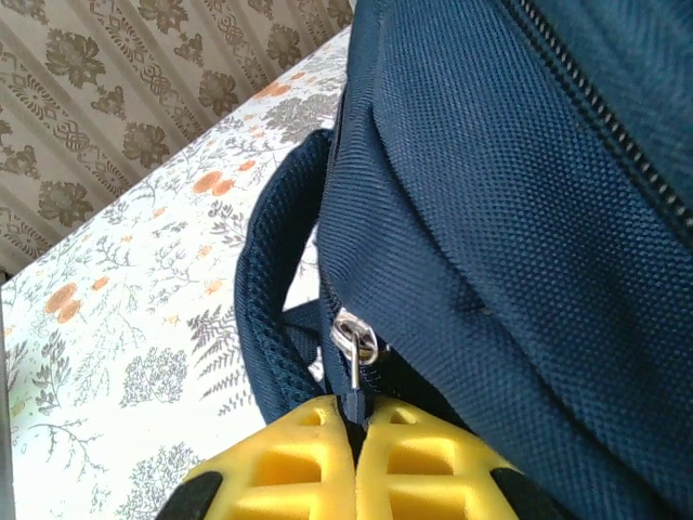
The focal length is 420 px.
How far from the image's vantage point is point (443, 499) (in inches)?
2.29

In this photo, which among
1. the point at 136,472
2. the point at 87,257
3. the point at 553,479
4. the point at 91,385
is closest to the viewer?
the point at 553,479

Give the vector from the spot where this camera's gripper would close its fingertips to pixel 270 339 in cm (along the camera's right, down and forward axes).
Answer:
(-2.2, -1.5, 1.5)

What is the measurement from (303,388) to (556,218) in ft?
0.23

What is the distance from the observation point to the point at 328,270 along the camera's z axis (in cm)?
8.8

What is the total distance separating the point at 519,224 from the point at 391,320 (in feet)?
0.09

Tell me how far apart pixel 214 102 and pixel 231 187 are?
28.3cm

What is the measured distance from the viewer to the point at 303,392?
10.1cm

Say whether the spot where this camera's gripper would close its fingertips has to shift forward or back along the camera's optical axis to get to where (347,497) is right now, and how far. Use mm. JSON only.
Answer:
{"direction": "back", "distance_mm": 36}

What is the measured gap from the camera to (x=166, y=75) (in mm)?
622

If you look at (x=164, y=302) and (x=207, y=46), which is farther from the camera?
(x=207, y=46)

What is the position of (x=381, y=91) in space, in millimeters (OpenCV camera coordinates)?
(6, -31, 78)

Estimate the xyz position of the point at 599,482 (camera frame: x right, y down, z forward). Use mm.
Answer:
(34, 31, 57)

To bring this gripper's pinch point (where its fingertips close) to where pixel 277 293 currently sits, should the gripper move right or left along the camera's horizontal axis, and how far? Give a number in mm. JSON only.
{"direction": "left", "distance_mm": 21}

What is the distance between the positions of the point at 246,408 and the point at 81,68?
54.2 cm

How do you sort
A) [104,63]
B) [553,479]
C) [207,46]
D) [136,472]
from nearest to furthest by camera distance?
1. [553,479]
2. [136,472]
3. [104,63]
4. [207,46]

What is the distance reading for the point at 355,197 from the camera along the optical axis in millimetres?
81

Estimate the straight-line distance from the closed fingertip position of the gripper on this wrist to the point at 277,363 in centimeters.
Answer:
2.5

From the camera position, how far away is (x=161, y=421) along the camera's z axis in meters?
0.28

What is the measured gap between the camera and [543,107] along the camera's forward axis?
2.55 inches

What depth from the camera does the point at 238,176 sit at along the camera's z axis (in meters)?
0.48

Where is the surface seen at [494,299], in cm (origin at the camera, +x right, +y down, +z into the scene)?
(2.1, 0.6, 6.3)

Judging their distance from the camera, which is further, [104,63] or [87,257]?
[104,63]

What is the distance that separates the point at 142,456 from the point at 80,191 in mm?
481

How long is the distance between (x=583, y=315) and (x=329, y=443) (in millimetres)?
44

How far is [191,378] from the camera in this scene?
0.984ft

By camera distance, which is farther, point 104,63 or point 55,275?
point 104,63
